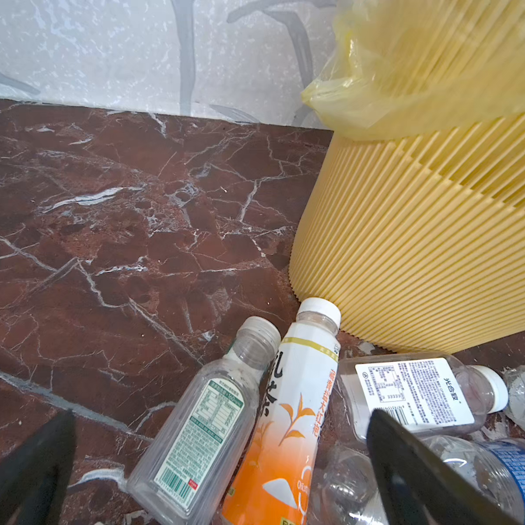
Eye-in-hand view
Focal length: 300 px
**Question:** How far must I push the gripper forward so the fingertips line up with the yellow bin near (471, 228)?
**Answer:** About 9.7 centimeters

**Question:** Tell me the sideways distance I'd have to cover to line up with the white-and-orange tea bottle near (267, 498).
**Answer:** Right: 3.2 centimeters

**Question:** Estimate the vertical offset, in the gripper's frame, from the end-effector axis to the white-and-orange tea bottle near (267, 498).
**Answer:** Down: 13.0 centimeters

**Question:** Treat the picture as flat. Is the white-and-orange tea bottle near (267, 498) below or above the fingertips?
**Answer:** Below

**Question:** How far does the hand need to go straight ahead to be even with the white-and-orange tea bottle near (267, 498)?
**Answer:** About 4.7 centimeters

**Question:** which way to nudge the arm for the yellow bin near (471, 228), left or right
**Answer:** Right

